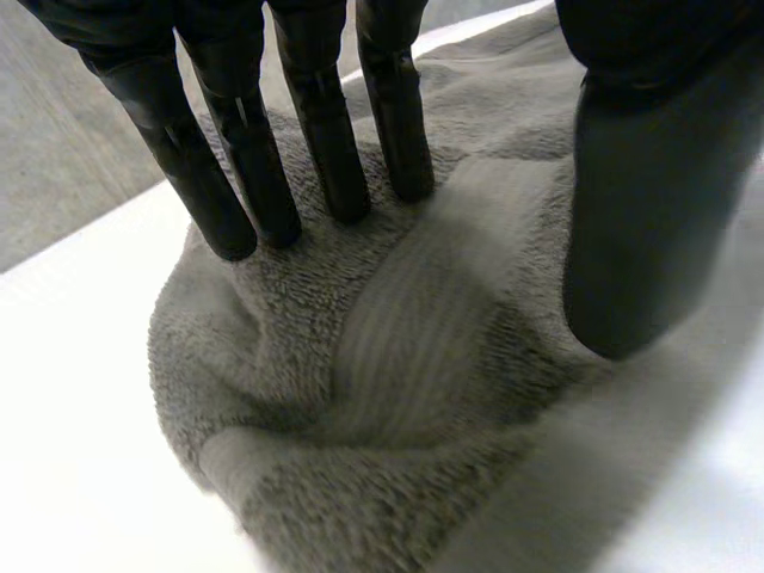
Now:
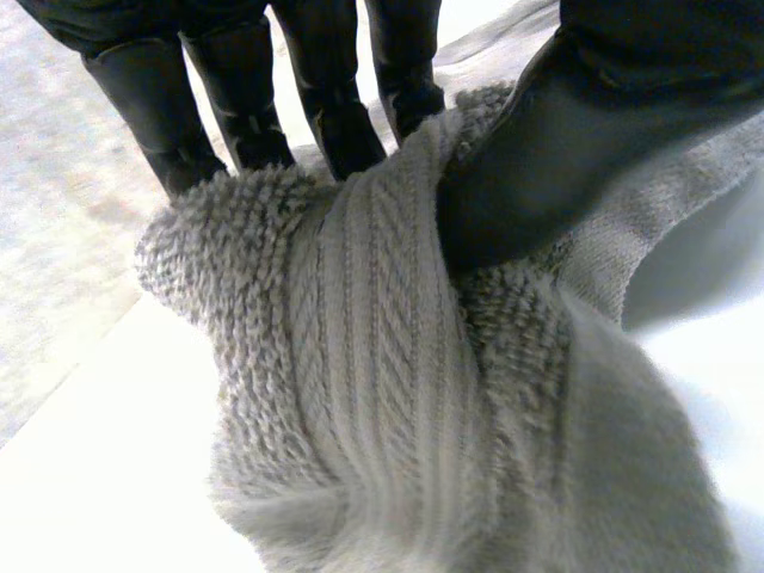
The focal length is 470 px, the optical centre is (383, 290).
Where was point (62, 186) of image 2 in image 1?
[53, 81]
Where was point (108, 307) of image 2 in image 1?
[67, 212]
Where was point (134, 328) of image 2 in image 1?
[86, 239]
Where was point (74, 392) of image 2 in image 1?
[7, 284]
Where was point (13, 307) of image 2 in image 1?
out of view
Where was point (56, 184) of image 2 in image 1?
[48, 76]
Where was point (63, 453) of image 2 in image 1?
out of view
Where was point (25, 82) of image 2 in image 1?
out of view
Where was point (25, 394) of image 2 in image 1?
out of view
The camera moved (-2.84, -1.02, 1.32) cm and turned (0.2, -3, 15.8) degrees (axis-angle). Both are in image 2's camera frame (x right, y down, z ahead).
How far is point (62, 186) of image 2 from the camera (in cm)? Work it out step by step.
In image 1: (53, 81)
Lens distortion: small
Without the rotation = (53, 81) rotated by (-0.2, 3, -15.8) degrees = (47, 181)
Shift in x = 47 - 62 = -15 px
Pixels from centre = 47 - 383 = -336 px
Depth = (focal length · move right - pixels from centre · move ahead) / shift = (470 · (-2.84) - (-336) · 1.32) / (-15) = (-1334.8 - (-443.52)) / (-15) = -891.28 / (-15) = 59.4 cm
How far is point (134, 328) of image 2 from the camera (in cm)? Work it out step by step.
In image 1: (86, 239)
Lens distortion: small
Without the rotation = (86, 239) rotated by (-0.2, 3, -15.8) degrees = (117, 319)
Shift in x = 117 - 134 = -17 px
Pixels from centre = 117 - 383 = -266 px
Depth = (focal length · move right - pixels from centre · move ahead) / shift = (470 · (-2.84) - (-266) · 1.32) / (-17) = (-1334.8 - (-351.12)) / (-17) = -983.68 / (-17) = 57.9 cm
